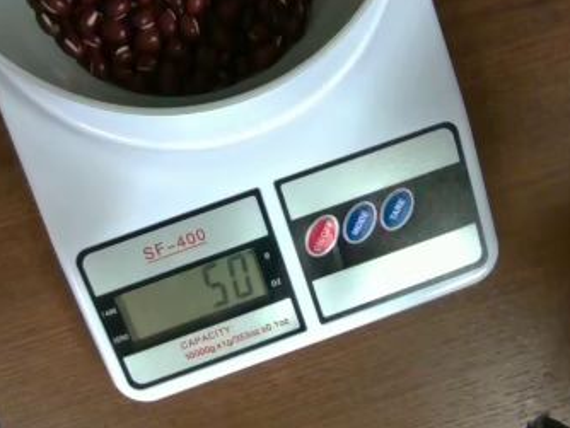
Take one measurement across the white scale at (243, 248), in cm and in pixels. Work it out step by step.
Actual size ~ 15.2 cm
Edge pixels: (48, 230), (462, 99)
Apparent size = sqrt((462 - 48)**2 + (230 - 99)**2) = 434 px
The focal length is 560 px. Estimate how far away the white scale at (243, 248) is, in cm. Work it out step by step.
Distance from the camera = focal length * actual size / apparent size = 560 * 15.2 / 434 = 19.6 cm
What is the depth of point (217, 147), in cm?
19.1
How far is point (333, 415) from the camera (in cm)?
22.7
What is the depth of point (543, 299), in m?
0.23
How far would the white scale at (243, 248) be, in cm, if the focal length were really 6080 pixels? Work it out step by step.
Distance from the camera = focal length * actual size / apparent size = 6080 * 15.2 / 434 = 212.9 cm
